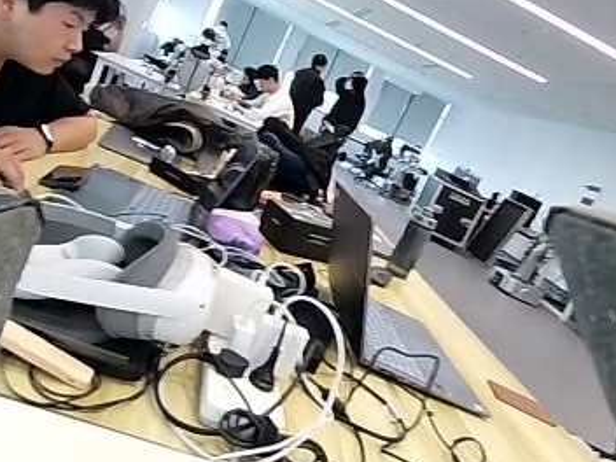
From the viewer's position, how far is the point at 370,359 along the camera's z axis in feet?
2.890

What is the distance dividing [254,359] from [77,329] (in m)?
0.198

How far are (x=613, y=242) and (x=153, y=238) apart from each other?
2.011 feet

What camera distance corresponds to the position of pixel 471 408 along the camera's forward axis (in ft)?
2.969

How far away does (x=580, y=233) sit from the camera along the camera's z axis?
3.18 inches

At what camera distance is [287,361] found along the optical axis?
63.6 centimetres

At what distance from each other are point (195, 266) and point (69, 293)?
14.2 cm

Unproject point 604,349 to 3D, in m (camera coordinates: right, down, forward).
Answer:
(0.041, 0.016, 0.075)

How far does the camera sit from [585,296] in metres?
0.079

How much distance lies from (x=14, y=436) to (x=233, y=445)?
196 mm

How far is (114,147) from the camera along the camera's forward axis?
58.25 inches

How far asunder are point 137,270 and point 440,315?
40.00 inches

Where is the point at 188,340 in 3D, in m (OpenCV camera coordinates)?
(-0.131, 0.118, 0.581)

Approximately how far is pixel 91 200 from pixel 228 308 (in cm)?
50.1

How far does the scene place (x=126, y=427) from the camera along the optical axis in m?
0.510

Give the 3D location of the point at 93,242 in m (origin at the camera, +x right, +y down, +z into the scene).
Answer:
(-0.262, 0.013, 0.642)

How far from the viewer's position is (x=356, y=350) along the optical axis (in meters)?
0.886

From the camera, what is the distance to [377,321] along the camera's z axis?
3.609 feet
